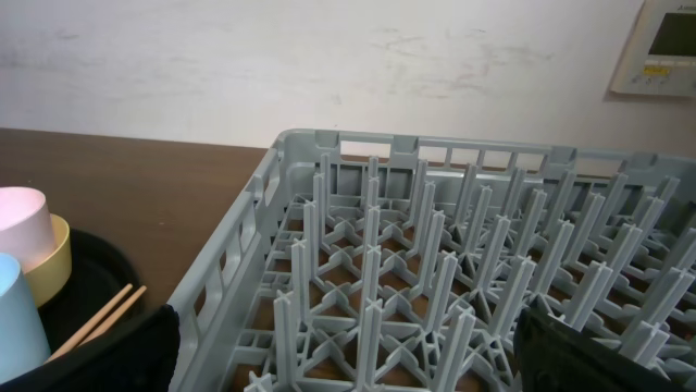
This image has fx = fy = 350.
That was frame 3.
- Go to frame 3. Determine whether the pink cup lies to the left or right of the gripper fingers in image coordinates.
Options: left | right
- left
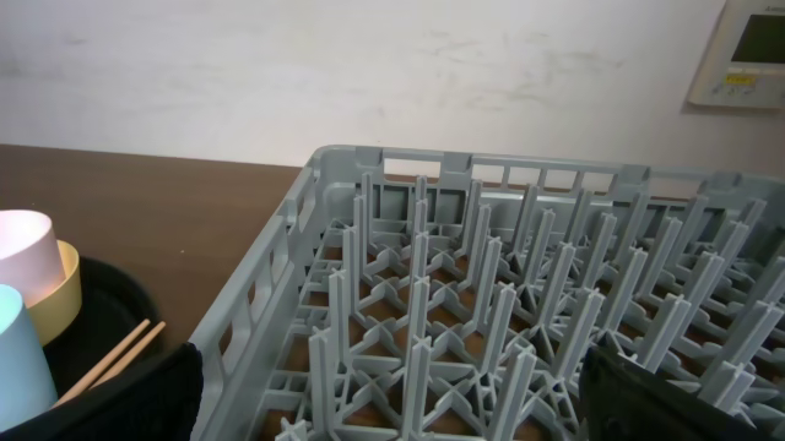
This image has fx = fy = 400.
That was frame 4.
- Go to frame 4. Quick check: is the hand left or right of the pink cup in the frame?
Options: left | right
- right
